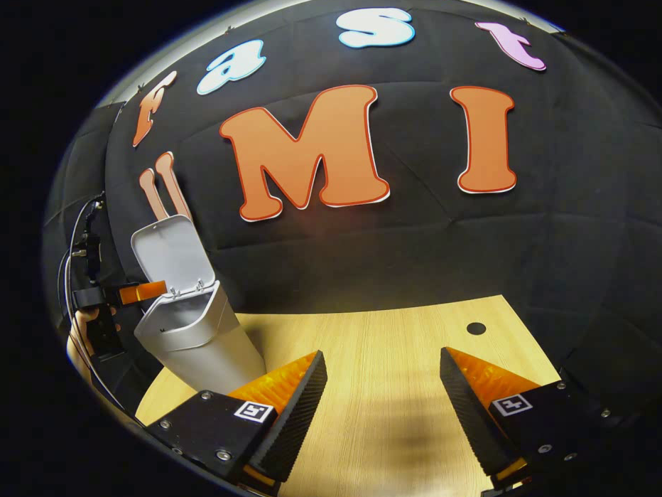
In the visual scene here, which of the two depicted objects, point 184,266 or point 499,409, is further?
point 184,266

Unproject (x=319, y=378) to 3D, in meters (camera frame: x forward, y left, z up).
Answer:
(0.125, 0.011, -0.093)

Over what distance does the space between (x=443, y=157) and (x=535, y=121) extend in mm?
304

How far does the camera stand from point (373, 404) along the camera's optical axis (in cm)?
35.6

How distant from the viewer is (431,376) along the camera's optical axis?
377 mm

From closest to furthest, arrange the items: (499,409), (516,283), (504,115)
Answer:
(499,409), (504,115), (516,283)

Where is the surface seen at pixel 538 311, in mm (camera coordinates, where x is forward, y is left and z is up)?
(527, -715, -250)

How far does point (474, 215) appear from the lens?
0.45 meters

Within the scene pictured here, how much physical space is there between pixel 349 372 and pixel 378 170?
50.9cm

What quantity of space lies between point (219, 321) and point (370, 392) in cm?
34.6

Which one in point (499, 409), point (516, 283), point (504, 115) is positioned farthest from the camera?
point (516, 283)

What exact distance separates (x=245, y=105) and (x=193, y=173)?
0.24 m

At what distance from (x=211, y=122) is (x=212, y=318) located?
51.8cm

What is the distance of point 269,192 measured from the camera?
50.5 centimetres

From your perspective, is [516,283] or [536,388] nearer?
[536,388]

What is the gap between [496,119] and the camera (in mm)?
334

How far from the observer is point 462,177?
41.8cm

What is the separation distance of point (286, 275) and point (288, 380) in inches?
20.50

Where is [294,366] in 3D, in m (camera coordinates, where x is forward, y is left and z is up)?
(0.124, 0.026, -0.081)

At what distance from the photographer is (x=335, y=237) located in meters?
0.54

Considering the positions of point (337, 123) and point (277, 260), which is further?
point (277, 260)

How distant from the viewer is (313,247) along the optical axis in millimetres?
559

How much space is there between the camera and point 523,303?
0.53 m
